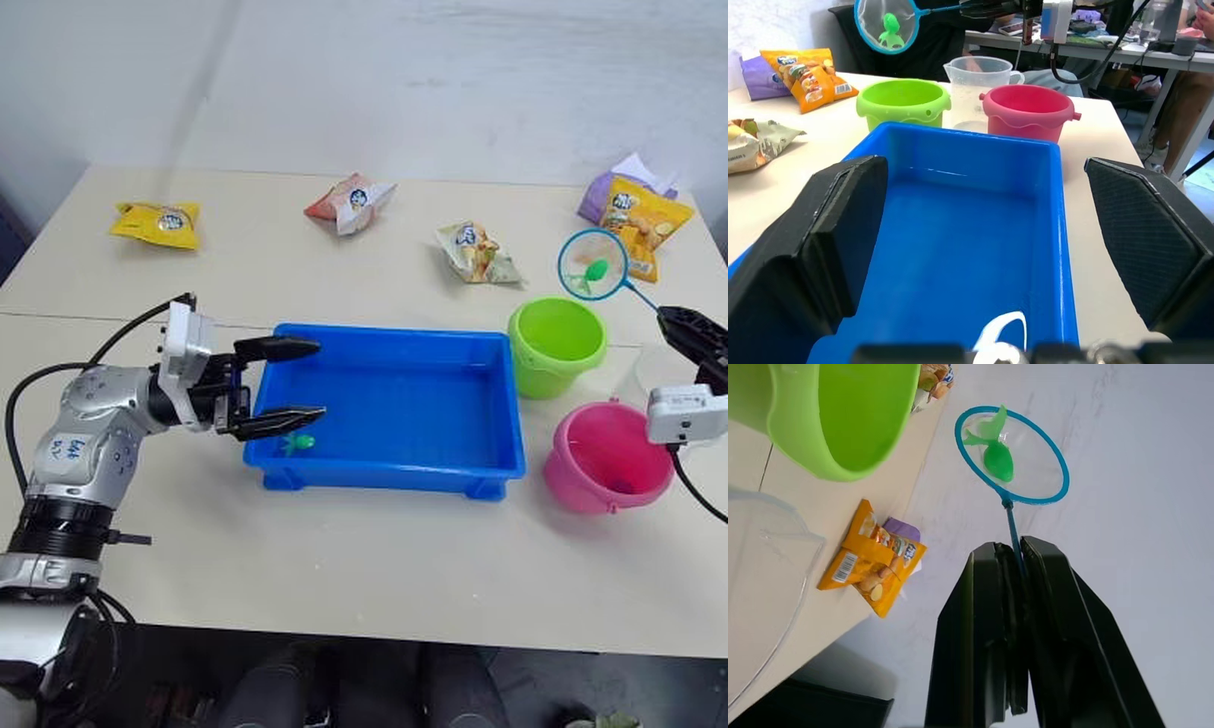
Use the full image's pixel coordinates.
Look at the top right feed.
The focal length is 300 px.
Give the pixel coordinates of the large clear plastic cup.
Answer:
(982, 90)

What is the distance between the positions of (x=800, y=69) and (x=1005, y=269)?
0.51 metres

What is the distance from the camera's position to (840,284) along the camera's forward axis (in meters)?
0.06

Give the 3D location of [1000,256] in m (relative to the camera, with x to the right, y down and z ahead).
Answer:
(0.026, 0.063, 0.250)

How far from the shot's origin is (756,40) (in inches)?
24.89

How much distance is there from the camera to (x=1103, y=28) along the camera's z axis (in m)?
1.25

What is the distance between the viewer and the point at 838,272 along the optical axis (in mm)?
62

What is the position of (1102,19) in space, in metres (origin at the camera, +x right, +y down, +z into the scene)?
(0.581, -0.710, 1.286)

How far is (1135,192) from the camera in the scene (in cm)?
7.2

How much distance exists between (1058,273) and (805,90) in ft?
1.77

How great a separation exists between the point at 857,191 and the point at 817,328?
3.1 cm

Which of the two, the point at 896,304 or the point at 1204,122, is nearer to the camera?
the point at 896,304

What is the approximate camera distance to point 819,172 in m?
0.07

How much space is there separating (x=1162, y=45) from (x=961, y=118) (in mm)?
968

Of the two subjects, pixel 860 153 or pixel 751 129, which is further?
pixel 751 129

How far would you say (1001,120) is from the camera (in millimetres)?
350

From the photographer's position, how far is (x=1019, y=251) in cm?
25.5

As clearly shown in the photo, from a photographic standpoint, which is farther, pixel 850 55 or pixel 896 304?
pixel 850 55
